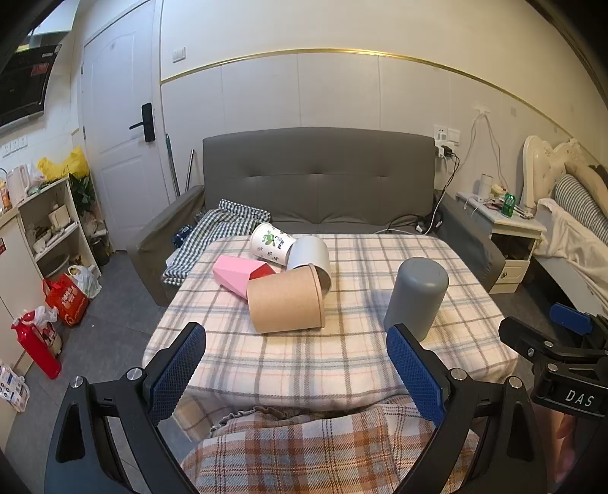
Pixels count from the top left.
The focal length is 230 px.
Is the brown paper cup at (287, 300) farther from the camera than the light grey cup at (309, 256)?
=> No.
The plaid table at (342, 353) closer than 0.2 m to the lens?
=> No.
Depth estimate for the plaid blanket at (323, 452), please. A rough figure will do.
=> About 14 cm.
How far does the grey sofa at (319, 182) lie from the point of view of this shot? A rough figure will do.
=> About 103 cm.
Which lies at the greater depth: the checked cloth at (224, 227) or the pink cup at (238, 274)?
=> The checked cloth.
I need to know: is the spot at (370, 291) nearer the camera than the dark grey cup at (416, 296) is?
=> No.
